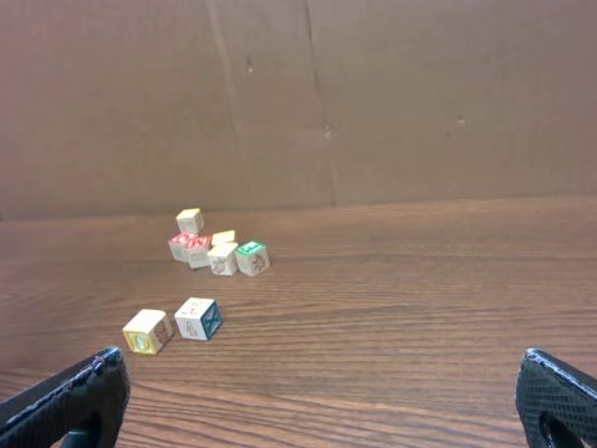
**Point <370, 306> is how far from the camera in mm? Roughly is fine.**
406

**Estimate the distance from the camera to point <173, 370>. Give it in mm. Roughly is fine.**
378

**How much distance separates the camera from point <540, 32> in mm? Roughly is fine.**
467

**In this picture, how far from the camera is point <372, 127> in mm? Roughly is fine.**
581

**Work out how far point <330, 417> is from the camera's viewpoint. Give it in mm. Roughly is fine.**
299

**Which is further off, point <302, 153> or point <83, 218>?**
point <83, 218>

